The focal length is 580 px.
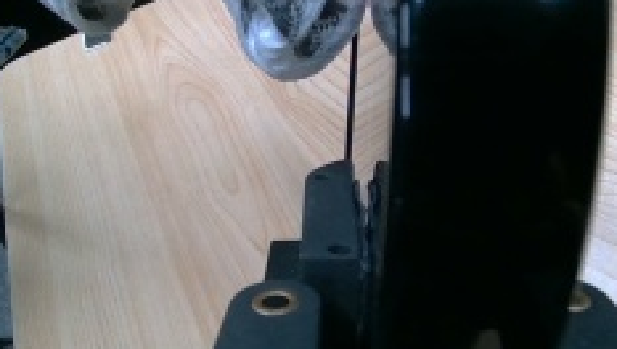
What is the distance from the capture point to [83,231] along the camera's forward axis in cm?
32.2

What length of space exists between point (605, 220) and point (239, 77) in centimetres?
24.5

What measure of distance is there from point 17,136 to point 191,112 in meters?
0.130

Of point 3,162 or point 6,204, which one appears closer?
point 6,204

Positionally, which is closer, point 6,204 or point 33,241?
point 33,241

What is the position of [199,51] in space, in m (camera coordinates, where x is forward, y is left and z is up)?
(0.430, 0.080, 0.091)

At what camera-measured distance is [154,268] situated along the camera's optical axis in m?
0.291

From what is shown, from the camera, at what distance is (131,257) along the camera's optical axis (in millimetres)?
300

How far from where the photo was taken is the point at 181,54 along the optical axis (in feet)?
1.416

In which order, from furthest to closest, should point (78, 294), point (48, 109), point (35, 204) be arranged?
point (48, 109) > point (35, 204) > point (78, 294)

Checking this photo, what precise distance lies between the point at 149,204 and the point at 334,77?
0.453ft

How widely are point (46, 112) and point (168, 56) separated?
3.72 inches

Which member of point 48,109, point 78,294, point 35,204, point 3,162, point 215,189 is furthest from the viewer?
point 48,109

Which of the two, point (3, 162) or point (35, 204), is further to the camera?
point (3, 162)

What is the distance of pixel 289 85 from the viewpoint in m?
0.374

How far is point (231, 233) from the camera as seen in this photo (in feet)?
0.968

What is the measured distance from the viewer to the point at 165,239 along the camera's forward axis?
303 mm

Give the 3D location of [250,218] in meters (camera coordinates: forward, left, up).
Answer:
(0.300, 0.030, -0.022)

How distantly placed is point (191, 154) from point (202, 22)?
0.158 m

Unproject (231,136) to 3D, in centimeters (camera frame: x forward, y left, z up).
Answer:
(35.1, 4.6, 2.3)

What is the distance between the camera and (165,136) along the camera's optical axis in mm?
367

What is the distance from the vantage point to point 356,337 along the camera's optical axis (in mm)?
76

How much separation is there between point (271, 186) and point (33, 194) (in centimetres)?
15.3
